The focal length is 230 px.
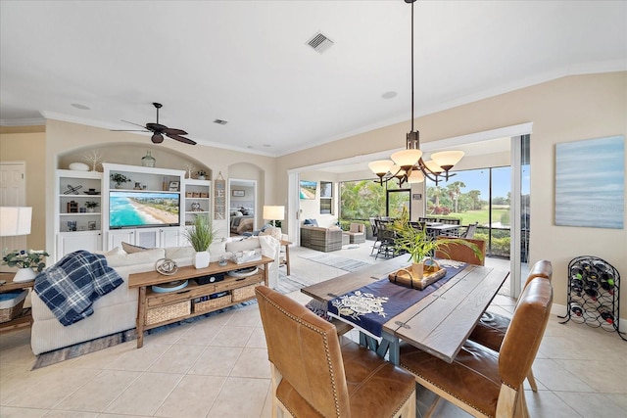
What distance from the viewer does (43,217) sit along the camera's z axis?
4312mm

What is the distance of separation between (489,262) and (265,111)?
6063 millimetres

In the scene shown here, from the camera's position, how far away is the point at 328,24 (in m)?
2.03

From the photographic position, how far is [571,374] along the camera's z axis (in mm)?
1821

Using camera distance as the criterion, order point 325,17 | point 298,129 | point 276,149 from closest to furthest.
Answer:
1. point 325,17
2. point 298,129
3. point 276,149

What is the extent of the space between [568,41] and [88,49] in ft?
15.8

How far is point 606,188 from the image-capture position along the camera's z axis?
2.42 m

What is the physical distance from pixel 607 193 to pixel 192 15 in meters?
4.42

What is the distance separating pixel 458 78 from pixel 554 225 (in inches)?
84.1

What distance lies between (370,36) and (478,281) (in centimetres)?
242

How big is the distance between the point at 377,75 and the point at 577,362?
343 centimetres

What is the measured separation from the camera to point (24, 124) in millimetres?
4465

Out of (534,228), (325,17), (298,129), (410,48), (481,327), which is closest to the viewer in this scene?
(481,327)

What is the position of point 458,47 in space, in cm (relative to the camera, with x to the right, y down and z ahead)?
(147, -164, 231)

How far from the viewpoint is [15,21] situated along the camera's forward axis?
6.57 ft

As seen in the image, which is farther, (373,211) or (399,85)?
(373,211)

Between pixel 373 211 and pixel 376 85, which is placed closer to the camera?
pixel 376 85

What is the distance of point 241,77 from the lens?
2932 millimetres

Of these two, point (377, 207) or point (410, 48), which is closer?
point (410, 48)

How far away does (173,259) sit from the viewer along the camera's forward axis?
2.65m

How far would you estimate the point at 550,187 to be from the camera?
2760 mm

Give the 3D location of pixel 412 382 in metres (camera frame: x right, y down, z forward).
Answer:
(0.52, 0.90, 1.18)

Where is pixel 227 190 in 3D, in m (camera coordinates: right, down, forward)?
(-2.40, -0.52, 6.40)
